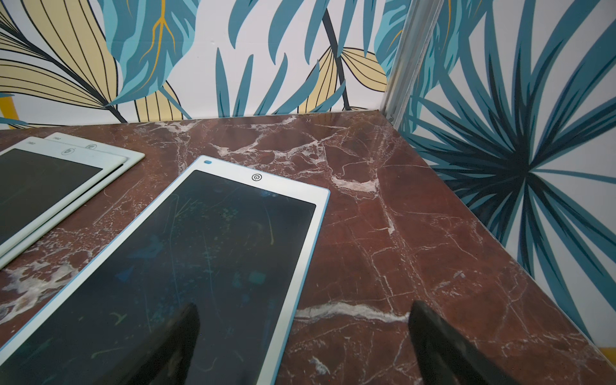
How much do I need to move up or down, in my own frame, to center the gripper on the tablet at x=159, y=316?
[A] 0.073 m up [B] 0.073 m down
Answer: B
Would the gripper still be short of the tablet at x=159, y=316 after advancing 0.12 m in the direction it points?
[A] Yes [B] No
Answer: B
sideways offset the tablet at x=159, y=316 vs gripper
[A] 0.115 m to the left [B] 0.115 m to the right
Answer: A
